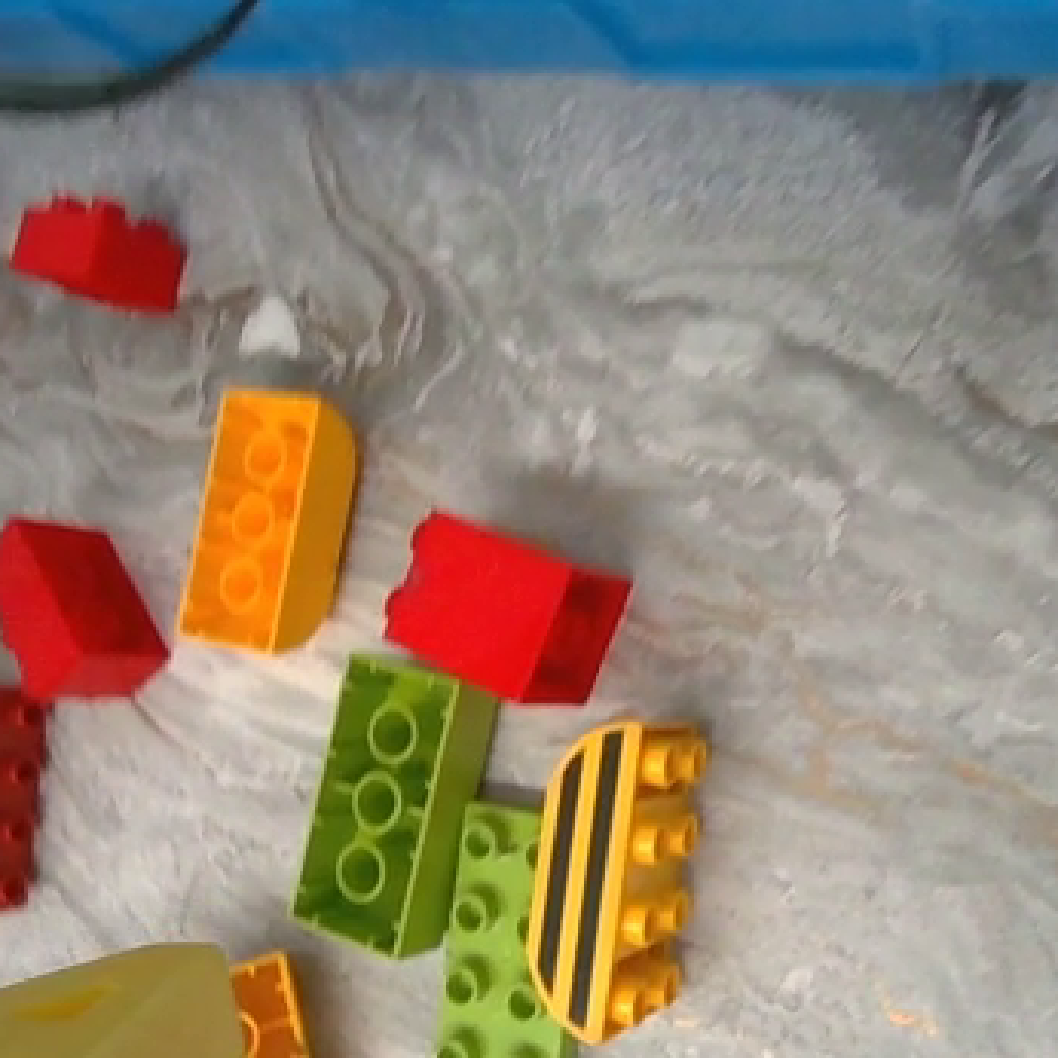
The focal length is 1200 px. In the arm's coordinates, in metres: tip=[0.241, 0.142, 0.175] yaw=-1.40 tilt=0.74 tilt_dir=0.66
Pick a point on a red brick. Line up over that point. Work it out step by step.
Red brick: at (509, 606)
Where the gripper would land: (983, 857)
Gap right in the picture ≈ -0.088 m
Gap up in the picture ≈ 0.053 m
Picture right, in the arm's axes = (cos(yaw), sin(yaw)) = (cos(-1.40), sin(-1.40)) = (0.170, -0.985)
Picture up, in the arm's axes = (-sin(yaw), cos(yaw)) = (0.985, 0.170)
Move = gap right × picture right + gap up × picture up = -0.088 × (0.170, -0.985) + 0.053 × (0.985, 0.170) = (0.037, 0.096) m
Target = tip + move = (0.241, 0.142) + (0.037, 0.096) = (0.278, 0.238) m
Length of the move = √(0.037² + 0.096²) = 0.103 m
Lined up before the move (within 0.02 m)? 0.103 ≥ 0.02, so no
